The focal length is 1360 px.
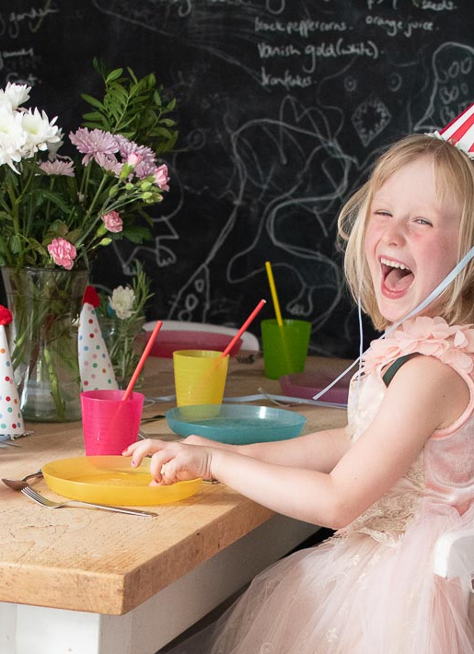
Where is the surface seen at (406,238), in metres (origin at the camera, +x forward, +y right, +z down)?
(1.77, 0.22, -0.11)

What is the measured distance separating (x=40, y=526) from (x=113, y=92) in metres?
0.83

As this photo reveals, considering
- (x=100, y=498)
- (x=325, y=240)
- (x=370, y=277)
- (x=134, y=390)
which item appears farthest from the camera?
(x=325, y=240)

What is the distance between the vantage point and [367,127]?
3446 millimetres

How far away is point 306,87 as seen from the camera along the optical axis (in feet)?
11.4

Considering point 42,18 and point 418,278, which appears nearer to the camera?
point 418,278

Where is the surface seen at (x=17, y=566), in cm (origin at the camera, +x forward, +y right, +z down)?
(130, -21, 23)

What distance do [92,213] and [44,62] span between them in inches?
68.5

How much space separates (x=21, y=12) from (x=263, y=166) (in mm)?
775

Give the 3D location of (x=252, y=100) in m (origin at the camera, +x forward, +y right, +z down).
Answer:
(3.52, 0.04, -0.57)

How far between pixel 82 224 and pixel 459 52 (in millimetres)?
1626

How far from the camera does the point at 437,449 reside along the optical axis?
1.69 m

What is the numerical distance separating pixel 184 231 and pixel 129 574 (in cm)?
237

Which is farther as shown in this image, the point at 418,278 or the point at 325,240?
the point at 325,240

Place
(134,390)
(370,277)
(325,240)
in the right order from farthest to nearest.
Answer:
(325,240)
(134,390)
(370,277)

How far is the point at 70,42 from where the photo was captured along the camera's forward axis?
3638mm

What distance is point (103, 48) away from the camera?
11.9 ft

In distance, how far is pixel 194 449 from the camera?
5.38ft

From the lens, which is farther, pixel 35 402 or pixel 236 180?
pixel 236 180

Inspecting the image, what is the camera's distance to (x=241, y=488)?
5.29 ft

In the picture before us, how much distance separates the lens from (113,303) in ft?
7.24

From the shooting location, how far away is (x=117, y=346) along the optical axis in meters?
2.23

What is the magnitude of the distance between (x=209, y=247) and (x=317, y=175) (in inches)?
13.4
